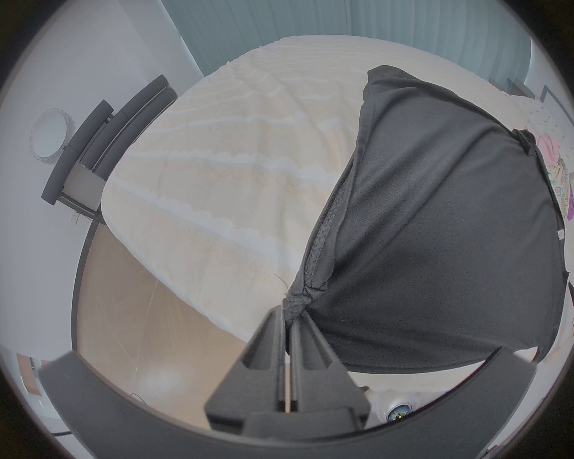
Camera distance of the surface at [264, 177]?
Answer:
Depth: 142 mm.
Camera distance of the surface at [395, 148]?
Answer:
Depth: 112 mm.
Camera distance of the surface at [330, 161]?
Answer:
Depth: 134 mm.
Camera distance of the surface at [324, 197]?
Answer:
Depth: 122 mm.
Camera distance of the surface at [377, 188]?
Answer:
Depth: 103 mm.
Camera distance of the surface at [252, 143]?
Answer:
Depth: 164 mm.
